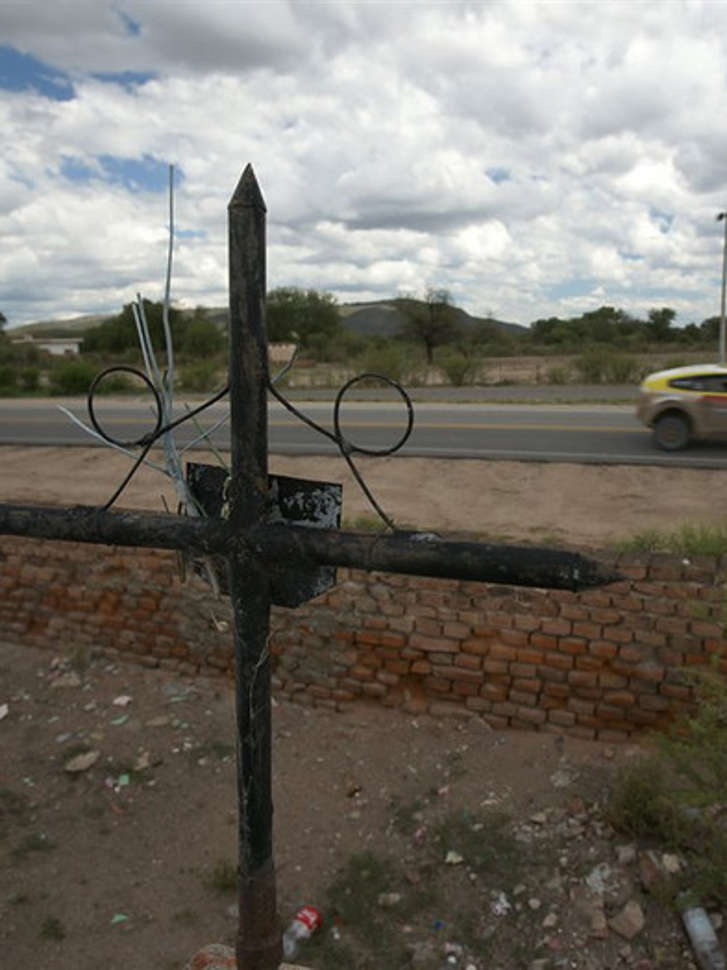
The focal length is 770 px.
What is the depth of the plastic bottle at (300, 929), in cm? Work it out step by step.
Endpoints: (320, 912), (283, 953)
True size ≈ 28.5 cm
Size in the image = √((320 - 283)² + (953 - 912)²) = 55 px
Distance = focal length × true size / size in the image = 770 × 28.5 / 55 = 399.0 cm
